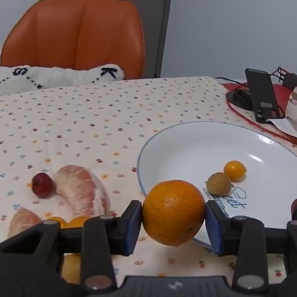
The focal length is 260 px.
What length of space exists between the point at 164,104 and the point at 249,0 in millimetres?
913

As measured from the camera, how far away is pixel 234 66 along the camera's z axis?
3.905ft

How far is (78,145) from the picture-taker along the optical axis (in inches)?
13.42

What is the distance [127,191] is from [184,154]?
0.282ft

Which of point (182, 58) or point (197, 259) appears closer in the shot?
point (197, 259)

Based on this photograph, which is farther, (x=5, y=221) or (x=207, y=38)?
(x=207, y=38)

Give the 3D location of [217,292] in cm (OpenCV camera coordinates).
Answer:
(1.6, 3.6, 5.5)

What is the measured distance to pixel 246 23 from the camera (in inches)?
41.19

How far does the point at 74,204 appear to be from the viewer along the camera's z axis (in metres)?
0.24

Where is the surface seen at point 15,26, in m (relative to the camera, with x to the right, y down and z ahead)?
(-0.444, -0.389, 0.698)

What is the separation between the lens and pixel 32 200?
0.25 m

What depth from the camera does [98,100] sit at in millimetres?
452

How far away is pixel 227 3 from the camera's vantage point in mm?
1130

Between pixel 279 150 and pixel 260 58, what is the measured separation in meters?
0.88

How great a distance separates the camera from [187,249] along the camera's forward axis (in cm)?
22.3

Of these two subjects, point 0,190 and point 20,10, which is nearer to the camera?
point 0,190

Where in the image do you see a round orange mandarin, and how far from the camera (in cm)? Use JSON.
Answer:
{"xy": [174, 212], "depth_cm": 13.7}

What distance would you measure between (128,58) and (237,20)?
72.4 cm
